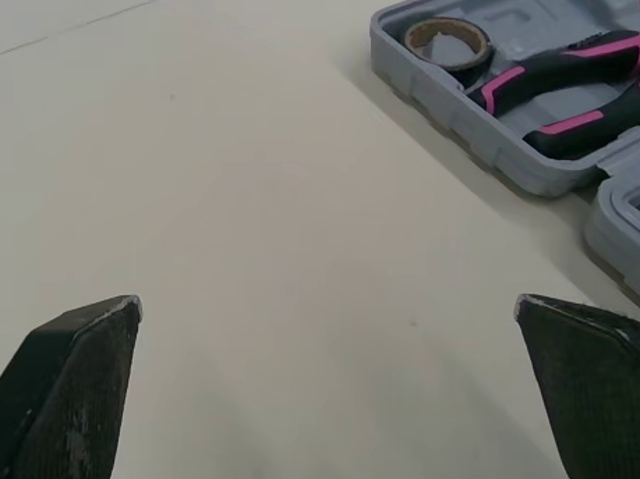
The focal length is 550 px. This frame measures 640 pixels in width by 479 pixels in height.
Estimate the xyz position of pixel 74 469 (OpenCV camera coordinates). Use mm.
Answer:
(-31, 29, 66)

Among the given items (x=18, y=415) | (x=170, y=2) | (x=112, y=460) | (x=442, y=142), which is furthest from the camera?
(x=170, y=2)

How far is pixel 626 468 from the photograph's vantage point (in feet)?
0.237

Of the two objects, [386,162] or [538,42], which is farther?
[538,42]

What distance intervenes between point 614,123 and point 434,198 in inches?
2.86

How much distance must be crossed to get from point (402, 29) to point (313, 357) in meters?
0.164

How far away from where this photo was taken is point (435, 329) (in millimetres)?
180

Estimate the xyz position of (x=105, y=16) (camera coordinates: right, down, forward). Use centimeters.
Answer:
(-11.4, -11.8, 28.8)

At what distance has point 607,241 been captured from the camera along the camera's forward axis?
18.9 cm

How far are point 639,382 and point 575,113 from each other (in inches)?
7.51

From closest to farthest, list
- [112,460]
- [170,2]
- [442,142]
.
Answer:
1. [112,460]
2. [442,142]
3. [170,2]

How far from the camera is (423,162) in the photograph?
22.5 centimetres

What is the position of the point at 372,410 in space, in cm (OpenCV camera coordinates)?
(1.6, 5.1, 16.3)

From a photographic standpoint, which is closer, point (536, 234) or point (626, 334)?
point (626, 334)

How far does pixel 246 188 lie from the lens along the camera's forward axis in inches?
8.36

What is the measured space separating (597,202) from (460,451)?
0.096 metres

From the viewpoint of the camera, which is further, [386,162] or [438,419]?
[386,162]

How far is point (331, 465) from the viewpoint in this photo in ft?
0.499

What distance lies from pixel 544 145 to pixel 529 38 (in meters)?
0.083

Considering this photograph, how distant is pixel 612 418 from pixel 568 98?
0.198 metres

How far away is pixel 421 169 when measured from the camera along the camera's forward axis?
22.3 cm

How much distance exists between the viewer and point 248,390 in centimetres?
16.2

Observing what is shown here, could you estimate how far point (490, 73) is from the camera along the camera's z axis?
248mm
